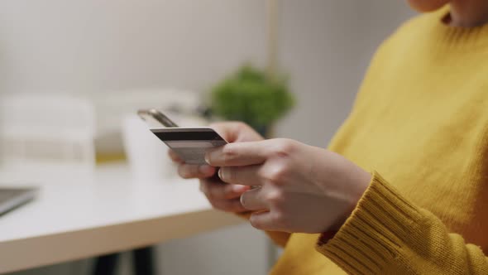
Query: Of the green potted plant at x=251, y=98 and the smartphone at x=183, y=137, which sits deeper in the scene?
Result: the green potted plant
Query: Using depth, how far is the smartphone at x=183, y=137 from the green potted plant at x=251, y=98?
Result: 67.5 cm
